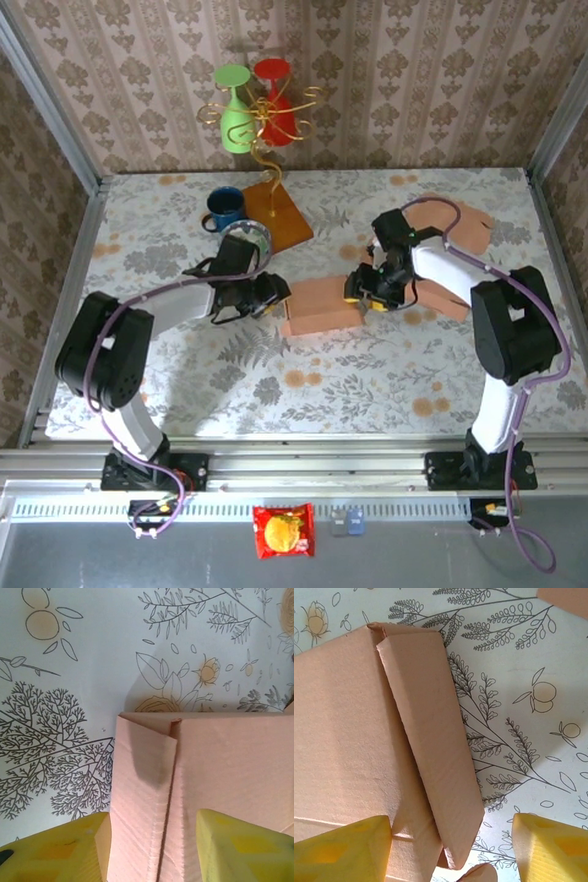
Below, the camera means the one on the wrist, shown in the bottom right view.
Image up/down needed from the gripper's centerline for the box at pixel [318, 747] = up
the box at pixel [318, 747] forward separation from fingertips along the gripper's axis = 2.2 centimetres
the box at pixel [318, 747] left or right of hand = left
